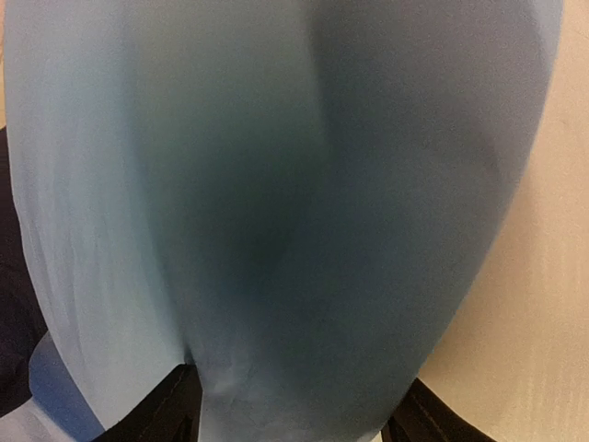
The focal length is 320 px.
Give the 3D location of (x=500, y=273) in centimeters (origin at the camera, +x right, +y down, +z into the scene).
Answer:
(6.5, 1.6, 8.2)

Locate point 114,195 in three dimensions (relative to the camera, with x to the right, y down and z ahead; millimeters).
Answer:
(-75, -11, 123)

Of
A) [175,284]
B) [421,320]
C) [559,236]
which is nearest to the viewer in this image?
[559,236]

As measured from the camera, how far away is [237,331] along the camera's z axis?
0.11 m

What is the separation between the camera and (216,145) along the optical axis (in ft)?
0.35

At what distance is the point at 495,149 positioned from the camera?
3.19 inches

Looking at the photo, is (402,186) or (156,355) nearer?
(402,186)

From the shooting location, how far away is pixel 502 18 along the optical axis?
0.07 m

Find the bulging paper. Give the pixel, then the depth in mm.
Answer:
[294,230], 102 mm

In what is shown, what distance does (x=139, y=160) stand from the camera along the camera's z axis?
0.382ft

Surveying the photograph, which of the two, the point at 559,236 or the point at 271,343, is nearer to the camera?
the point at 559,236

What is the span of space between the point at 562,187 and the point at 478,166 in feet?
0.09

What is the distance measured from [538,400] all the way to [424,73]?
0.12 m

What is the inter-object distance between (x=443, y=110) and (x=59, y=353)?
24.8cm

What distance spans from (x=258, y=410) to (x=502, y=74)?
0.495ft

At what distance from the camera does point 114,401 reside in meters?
0.14

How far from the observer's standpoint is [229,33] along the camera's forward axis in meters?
0.10

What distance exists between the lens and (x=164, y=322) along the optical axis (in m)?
0.12
